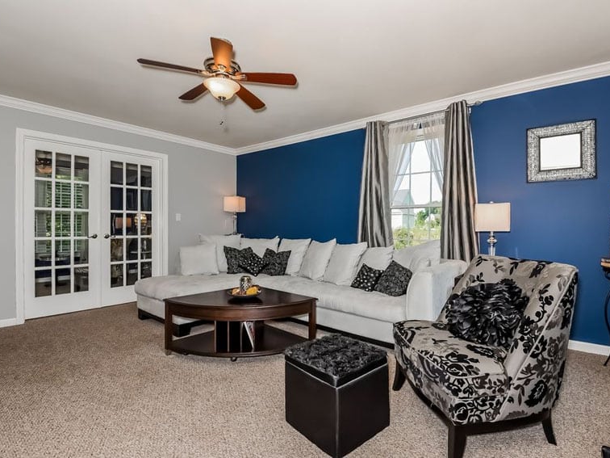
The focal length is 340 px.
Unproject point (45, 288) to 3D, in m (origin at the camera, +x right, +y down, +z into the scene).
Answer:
(-3.16, 0.73, 4.33)

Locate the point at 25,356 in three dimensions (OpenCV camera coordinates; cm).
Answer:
(-239, 109, 304)

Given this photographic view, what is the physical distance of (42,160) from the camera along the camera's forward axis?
430 cm

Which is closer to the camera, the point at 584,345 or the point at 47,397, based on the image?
the point at 47,397

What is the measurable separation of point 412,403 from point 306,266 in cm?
237

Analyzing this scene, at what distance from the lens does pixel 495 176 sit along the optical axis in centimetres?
354

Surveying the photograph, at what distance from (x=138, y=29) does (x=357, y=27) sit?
157 cm

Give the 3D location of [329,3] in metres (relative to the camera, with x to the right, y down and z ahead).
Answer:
(0.16, -1.43, 2.19)

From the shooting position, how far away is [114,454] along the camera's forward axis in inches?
68.6

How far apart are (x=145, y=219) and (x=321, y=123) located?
2.96 metres

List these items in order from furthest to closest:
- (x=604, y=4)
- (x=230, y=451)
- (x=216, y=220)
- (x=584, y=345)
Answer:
(x=216, y=220)
(x=584, y=345)
(x=604, y=4)
(x=230, y=451)

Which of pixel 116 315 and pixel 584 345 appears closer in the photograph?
pixel 584 345

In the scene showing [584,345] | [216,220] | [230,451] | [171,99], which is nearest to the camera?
[230,451]

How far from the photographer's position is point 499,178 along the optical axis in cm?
352

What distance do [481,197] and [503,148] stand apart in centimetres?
54

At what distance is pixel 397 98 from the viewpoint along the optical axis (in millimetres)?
3813

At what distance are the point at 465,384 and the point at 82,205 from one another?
4882 mm

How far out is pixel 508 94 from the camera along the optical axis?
3429 mm

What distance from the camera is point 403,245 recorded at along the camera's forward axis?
434cm

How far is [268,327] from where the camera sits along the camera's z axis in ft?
11.4

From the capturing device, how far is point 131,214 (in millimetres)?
5073

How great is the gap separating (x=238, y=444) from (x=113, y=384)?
4.00 ft

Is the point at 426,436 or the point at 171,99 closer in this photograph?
the point at 426,436
